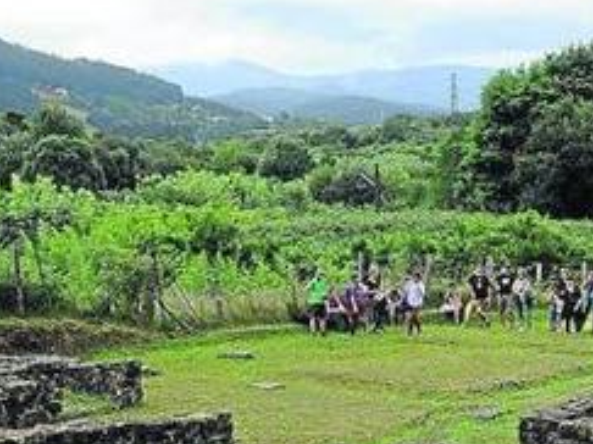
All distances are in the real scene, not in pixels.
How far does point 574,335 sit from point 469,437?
14.1 meters

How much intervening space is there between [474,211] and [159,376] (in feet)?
132

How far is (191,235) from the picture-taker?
39.4 m

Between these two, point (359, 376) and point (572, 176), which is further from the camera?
point (572, 176)

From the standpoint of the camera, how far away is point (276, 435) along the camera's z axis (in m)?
21.0

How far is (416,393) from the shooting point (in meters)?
24.9

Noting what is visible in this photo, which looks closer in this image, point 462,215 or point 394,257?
point 394,257

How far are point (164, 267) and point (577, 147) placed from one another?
32255mm

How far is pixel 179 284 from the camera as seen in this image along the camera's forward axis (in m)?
35.6

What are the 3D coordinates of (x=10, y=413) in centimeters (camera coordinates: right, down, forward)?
(-444, 298, 2104)

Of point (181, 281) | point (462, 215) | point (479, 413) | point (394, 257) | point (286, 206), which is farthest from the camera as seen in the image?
point (286, 206)

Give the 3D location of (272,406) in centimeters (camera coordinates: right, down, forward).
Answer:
(-42, 319, 2360)

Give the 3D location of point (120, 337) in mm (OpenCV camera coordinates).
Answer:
(-4251, 2805, 32858)

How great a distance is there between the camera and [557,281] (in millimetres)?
37075

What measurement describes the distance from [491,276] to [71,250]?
11838 mm

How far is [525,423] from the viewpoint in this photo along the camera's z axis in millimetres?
18179

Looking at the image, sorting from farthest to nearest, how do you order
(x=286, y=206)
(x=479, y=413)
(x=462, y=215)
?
1. (x=286, y=206)
2. (x=462, y=215)
3. (x=479, y=413)

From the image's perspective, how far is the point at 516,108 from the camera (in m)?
67.7

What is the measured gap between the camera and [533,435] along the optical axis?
18.1 m

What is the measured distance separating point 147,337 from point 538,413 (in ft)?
53.2

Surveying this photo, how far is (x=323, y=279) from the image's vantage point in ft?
116

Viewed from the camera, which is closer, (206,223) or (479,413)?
(479,413)

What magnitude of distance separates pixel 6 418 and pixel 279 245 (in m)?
22.5
